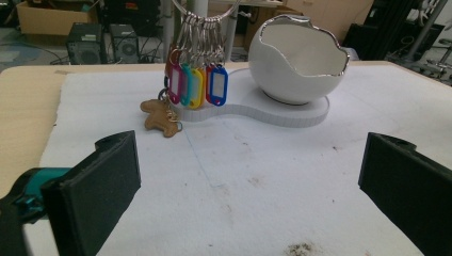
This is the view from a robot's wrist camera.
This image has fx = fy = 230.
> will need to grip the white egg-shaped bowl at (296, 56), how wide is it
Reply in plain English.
12.6 cm, roughly.
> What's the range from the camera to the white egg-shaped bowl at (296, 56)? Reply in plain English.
I'd say 37.4 cm.
